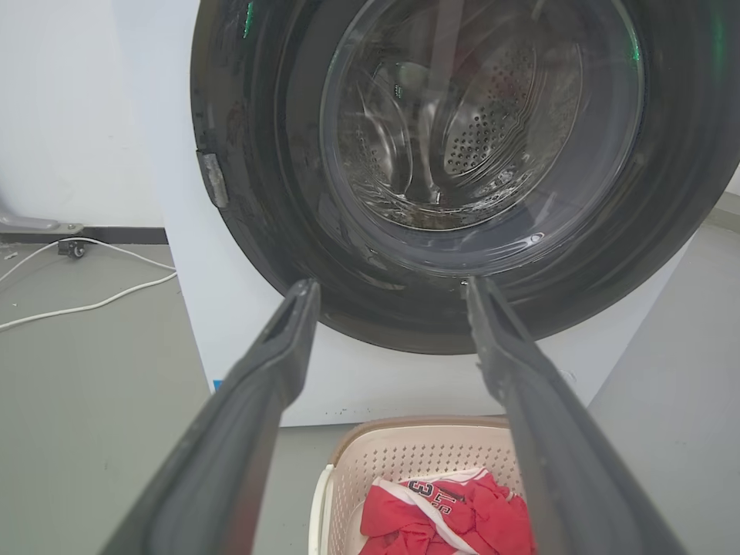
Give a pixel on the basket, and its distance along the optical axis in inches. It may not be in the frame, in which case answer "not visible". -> (412, 455), 20.5 in
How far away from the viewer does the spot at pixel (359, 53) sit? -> approx. 12.9 in
